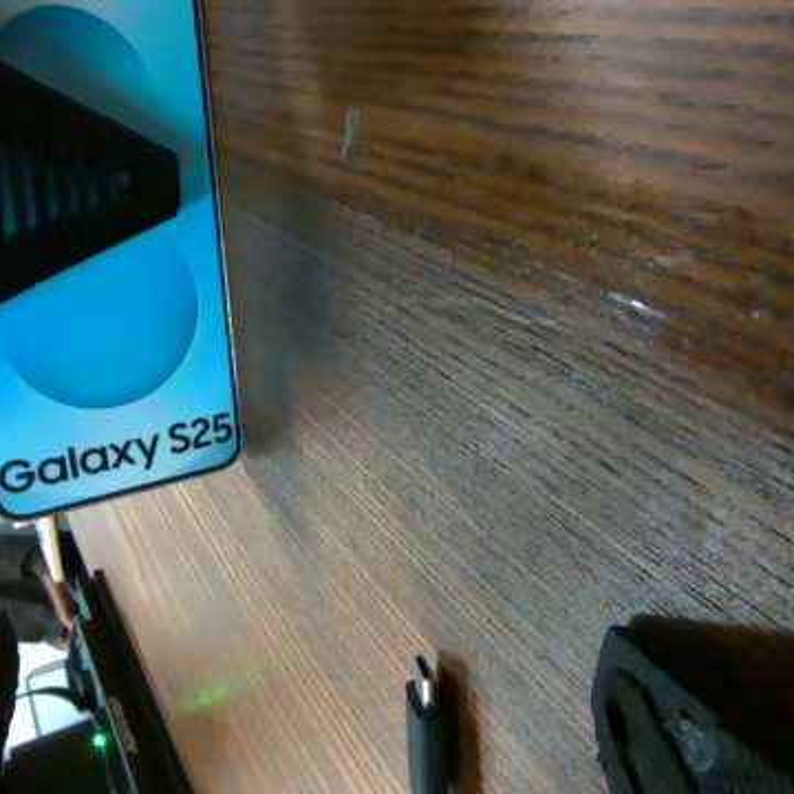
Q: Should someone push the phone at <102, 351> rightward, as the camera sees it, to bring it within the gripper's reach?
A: yes
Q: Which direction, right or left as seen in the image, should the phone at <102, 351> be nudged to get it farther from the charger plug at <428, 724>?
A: left
